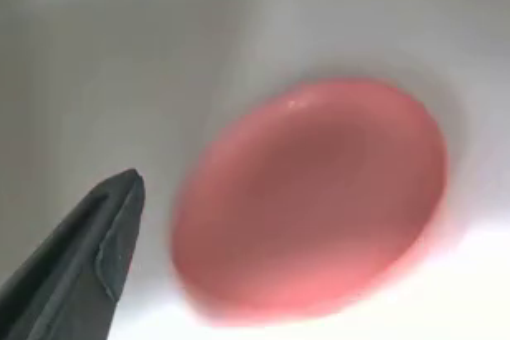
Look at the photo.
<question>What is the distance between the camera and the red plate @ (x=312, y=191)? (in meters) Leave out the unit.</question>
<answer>0.296</answer>
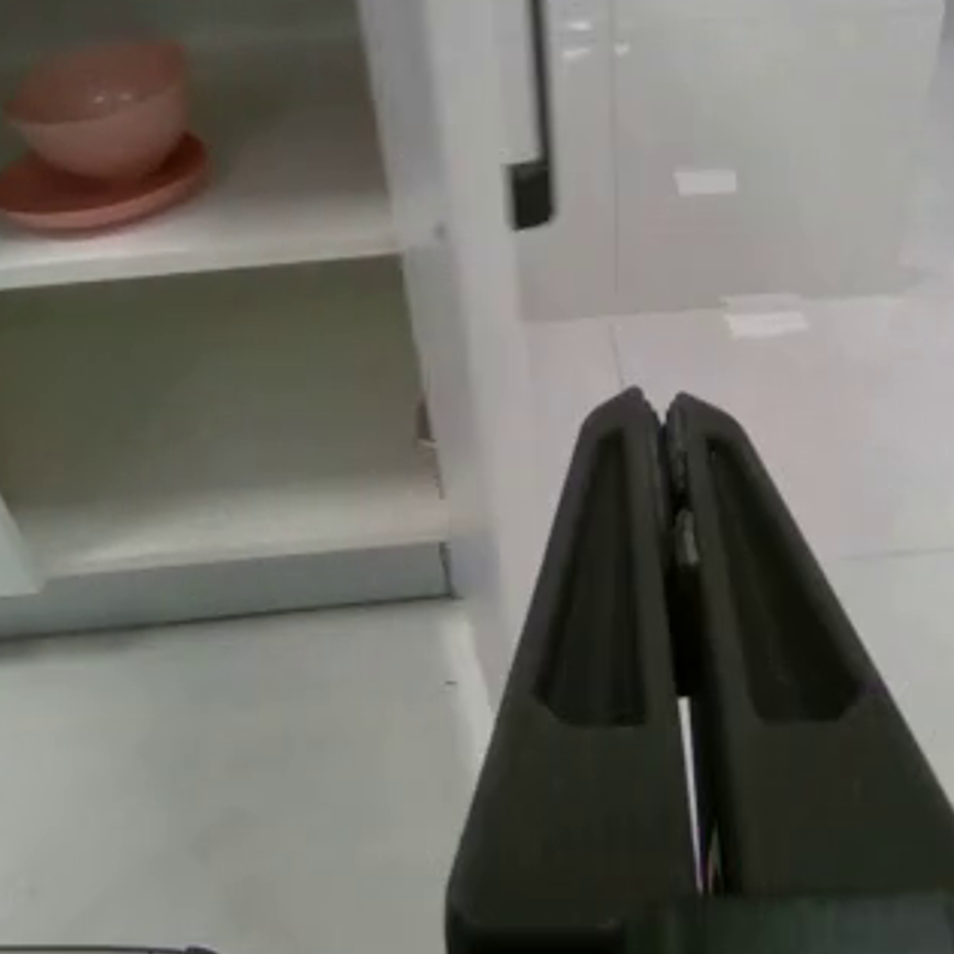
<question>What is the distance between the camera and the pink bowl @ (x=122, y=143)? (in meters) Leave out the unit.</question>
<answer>0.756</answer>
